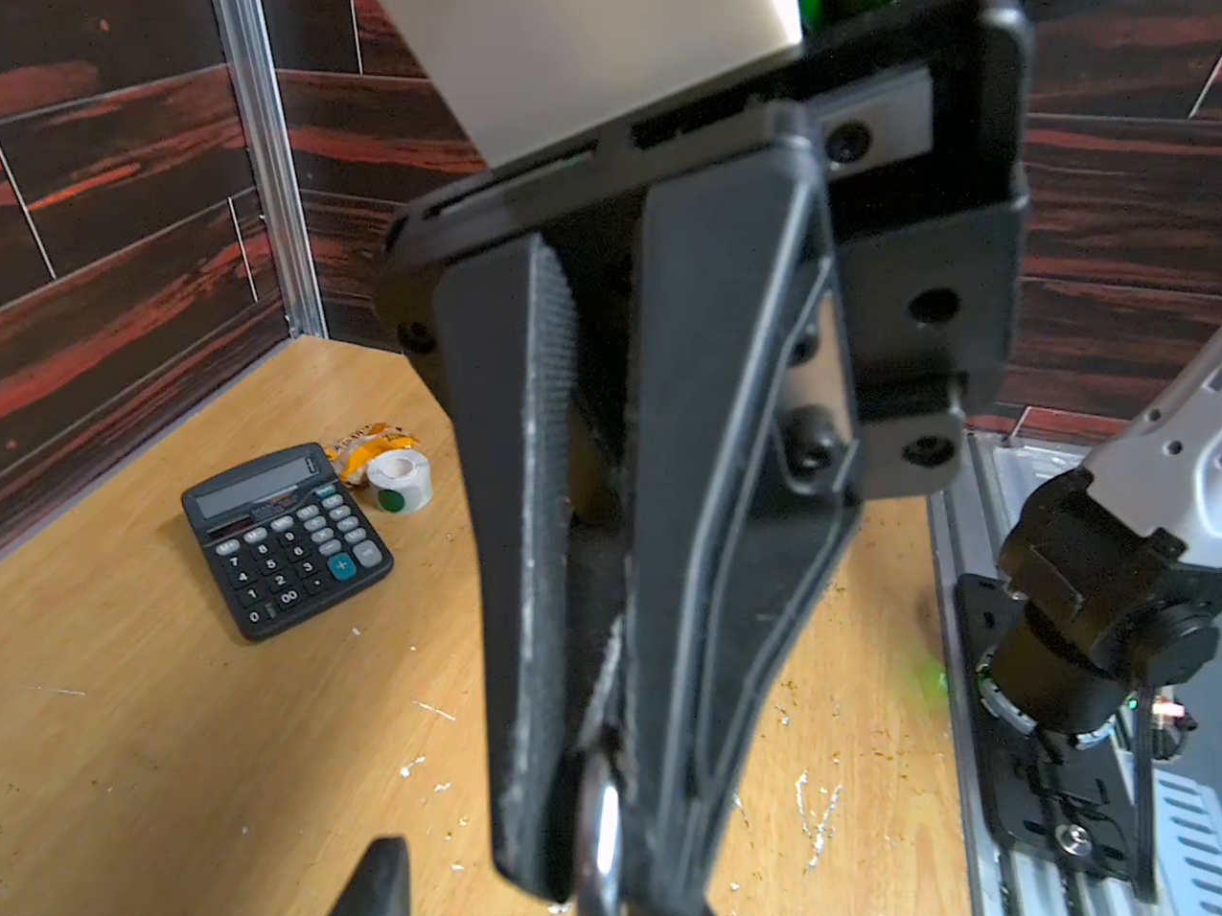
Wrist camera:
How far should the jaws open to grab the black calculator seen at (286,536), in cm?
That'd be about 11.5 cm.
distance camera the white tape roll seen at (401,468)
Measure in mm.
It's about 554 mm away.
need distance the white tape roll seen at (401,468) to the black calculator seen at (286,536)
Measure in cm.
It comes to 11.0 cm.
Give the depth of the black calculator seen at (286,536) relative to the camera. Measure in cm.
Around 50.2 cm.
